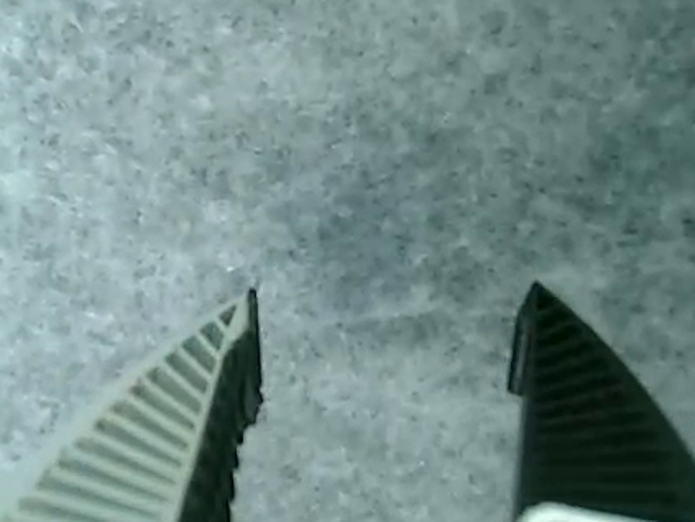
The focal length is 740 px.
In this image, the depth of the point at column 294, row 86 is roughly 0.133 m.
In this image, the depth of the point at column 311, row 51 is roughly 0.131 m.
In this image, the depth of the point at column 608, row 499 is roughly 0.084 m.
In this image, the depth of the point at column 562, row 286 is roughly 0.146 m.
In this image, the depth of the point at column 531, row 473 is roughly 0.088 m.
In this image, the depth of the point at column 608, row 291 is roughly 0.146 m.
